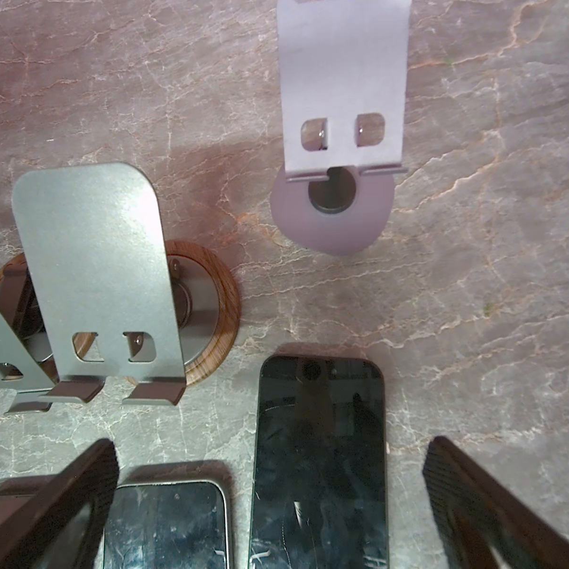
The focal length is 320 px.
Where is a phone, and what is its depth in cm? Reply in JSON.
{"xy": [320, 416], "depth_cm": 18.2}
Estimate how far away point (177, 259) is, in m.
0.204
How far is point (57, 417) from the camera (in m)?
0.207
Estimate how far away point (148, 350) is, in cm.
15.6
